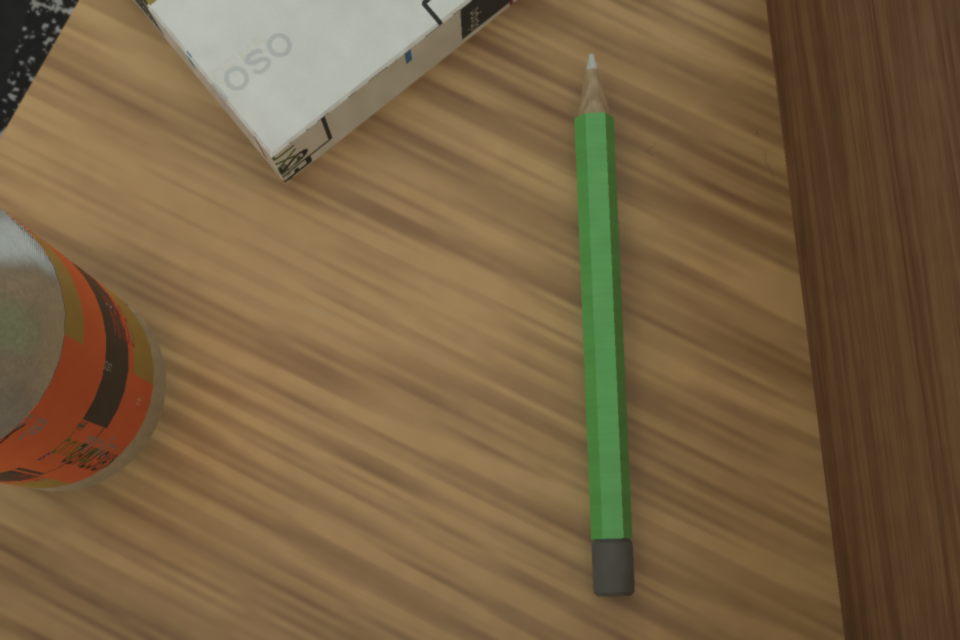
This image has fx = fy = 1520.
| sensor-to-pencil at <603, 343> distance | 390 millimeters. |
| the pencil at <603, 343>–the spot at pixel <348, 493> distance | 77 millimeters. |
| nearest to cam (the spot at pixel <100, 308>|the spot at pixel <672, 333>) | The spot at pixel <100, 308>. |
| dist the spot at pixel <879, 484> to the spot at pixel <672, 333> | 79 millimeters. |
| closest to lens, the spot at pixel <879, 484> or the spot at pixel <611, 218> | The spot at pixel <879, 484>. |
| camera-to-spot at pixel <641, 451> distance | 395 millimeters. |
